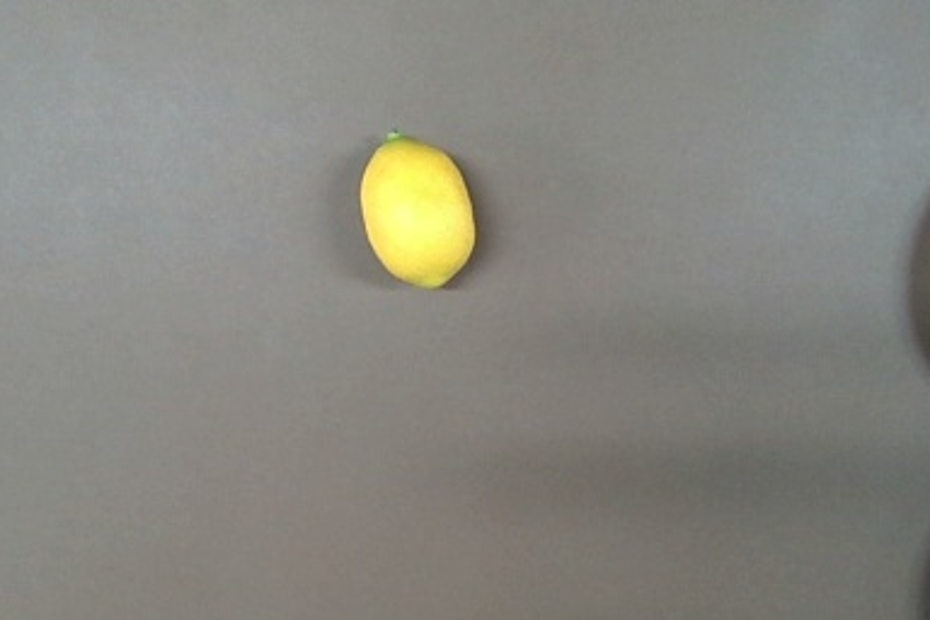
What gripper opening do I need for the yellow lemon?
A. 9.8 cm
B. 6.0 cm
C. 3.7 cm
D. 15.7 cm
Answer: B
